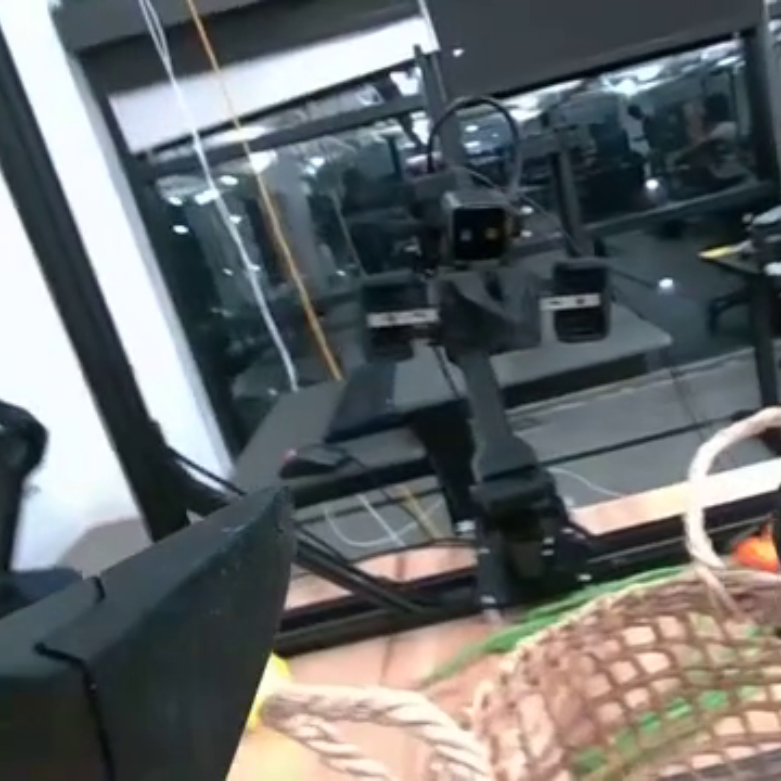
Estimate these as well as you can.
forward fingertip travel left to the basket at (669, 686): 264mm
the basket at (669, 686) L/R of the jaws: right
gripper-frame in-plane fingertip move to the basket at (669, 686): right 112mm, down 283mm
